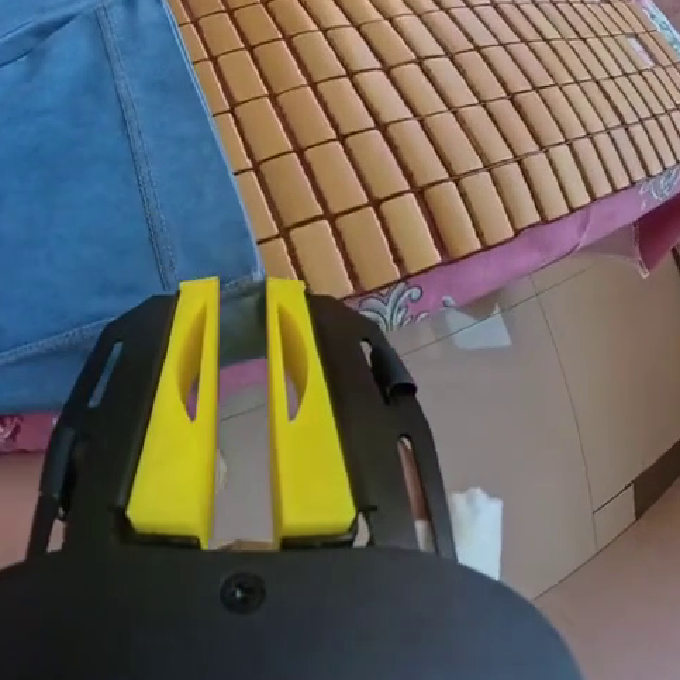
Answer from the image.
How far from the camera would you say the spot at x=373, y=62 is?
~21.0 cm
Quick one: depth of the spot at x=64, y=110?
~16.9 cm
Camera distance of the spot at x=442, y=272?
~22.6 cm
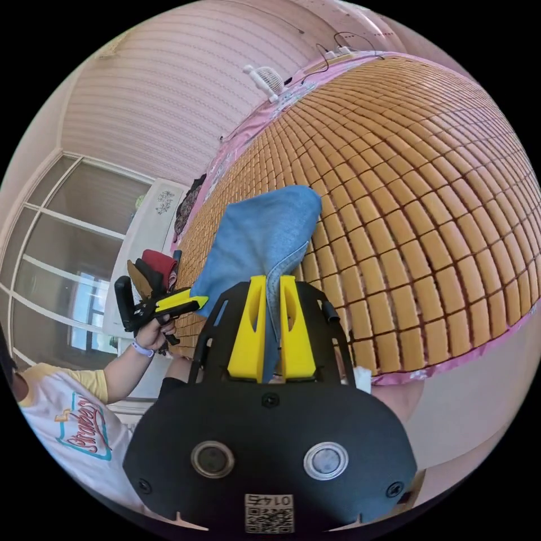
How far from the camera would you say the spot at x=140, y=248 is?
~127.4 cm
Quick one: depth of the spot at x=169, y=222?
~155.4 cm
Camera distance of the spot at x=172, y=151?
~134.2 cm
